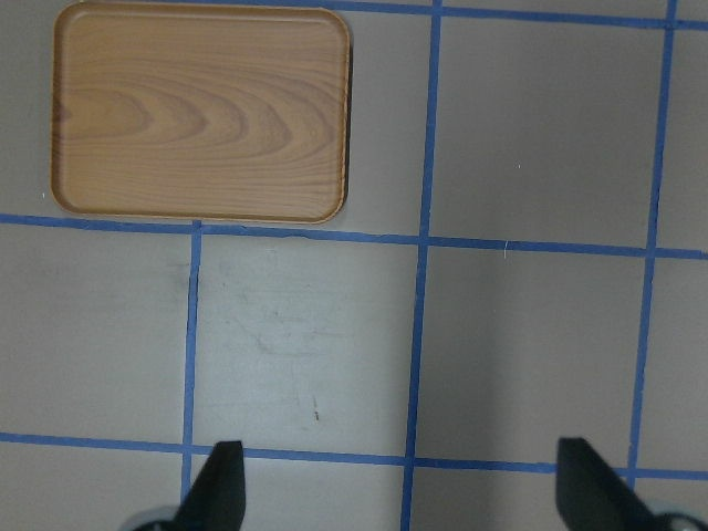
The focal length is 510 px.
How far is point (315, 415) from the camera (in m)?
0.55
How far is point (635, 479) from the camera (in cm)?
55.1
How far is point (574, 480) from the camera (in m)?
0.13
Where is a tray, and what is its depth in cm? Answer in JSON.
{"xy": [199, 111], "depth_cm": 53.5}
